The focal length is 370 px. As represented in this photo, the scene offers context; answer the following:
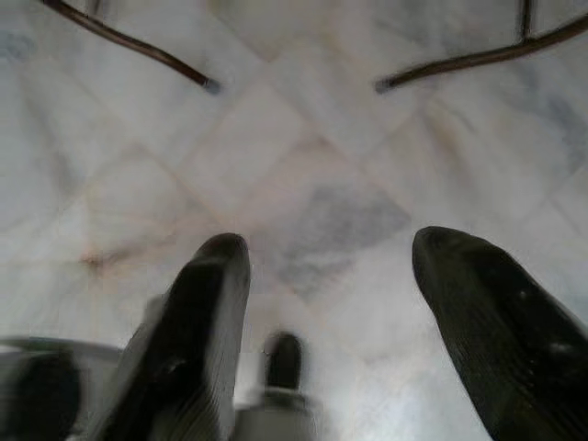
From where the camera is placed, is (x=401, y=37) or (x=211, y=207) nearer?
(x=211, y=207)

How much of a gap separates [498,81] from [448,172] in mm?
260

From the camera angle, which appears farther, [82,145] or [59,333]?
[82,145]

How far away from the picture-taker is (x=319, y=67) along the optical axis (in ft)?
2.595

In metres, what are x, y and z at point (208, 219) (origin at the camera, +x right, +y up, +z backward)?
(-0.162, 0.000, -0.697)

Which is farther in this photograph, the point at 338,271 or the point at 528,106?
the point at 528,106

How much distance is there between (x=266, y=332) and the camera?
655 mm

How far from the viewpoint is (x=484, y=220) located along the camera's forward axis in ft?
2.218

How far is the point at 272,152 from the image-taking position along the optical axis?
71.7 centimetres

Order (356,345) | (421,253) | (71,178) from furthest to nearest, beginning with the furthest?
(71,178) > (356,345) > (421,253)

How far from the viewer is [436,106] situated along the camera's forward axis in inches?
29.30

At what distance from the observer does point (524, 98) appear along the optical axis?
77.4 cm

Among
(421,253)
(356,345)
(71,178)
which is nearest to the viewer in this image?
(421,253)

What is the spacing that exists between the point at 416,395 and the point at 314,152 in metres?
0.460

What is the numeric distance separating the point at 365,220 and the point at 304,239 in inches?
4.56

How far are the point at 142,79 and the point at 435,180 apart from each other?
64.4 cm

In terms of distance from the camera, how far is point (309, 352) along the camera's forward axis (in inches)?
25.38

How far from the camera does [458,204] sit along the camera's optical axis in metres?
0.681

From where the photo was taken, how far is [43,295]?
691 millimetres

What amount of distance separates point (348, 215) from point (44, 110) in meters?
0.707

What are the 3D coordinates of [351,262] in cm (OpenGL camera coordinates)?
(10.1, -7.7, -66.7)

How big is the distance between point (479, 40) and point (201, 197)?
683 millimetres

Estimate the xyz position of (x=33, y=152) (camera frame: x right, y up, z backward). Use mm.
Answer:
(-562, 145, -799)
